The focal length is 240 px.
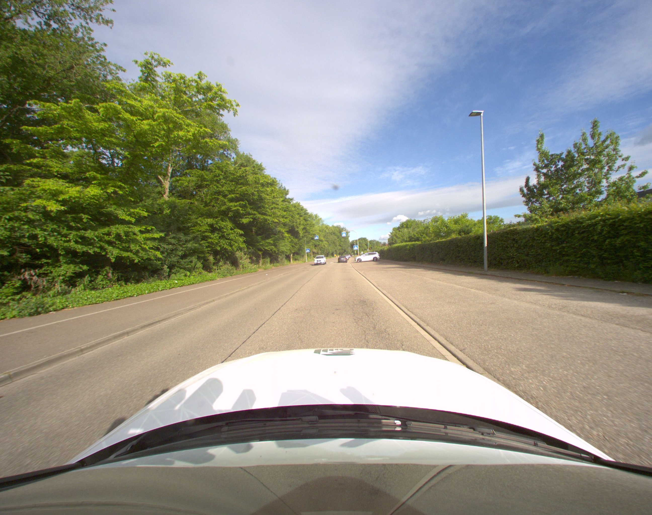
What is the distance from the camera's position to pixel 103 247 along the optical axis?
10.1 m

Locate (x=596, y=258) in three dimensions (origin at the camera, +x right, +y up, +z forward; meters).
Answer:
(8.83, -0.08, 8.11)

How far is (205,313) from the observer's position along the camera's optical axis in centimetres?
725

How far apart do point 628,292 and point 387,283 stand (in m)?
7.14

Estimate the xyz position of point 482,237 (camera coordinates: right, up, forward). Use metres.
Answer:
(9.02, 1.10, 14.53)

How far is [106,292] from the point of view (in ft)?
31.3

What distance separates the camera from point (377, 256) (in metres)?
44.1

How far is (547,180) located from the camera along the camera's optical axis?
11.8 metres

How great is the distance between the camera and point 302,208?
170 ft

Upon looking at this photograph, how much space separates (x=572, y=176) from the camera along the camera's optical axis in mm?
11966

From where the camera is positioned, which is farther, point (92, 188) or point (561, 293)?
point (92, 188)

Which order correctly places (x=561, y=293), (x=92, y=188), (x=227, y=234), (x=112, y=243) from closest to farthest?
1. (x=561, y=293)
2. (x=92, y=188)
3. (x=112, y=243)
4. (x=227, y=234)

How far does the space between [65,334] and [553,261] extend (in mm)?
15472

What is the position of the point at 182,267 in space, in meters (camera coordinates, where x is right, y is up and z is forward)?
(-10.27, -0.80, 16.95)

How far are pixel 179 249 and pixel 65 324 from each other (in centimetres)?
1107

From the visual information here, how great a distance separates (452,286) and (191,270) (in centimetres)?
1854

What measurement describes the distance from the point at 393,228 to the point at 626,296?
65.2m

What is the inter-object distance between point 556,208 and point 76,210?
2151 centimetres

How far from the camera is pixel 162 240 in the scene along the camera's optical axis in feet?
48.0

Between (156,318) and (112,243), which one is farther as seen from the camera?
(112,243)

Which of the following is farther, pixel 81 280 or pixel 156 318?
pixel 81 280

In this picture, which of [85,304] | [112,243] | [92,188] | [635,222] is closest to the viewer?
[635,222]

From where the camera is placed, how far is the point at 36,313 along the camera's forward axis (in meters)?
7.06
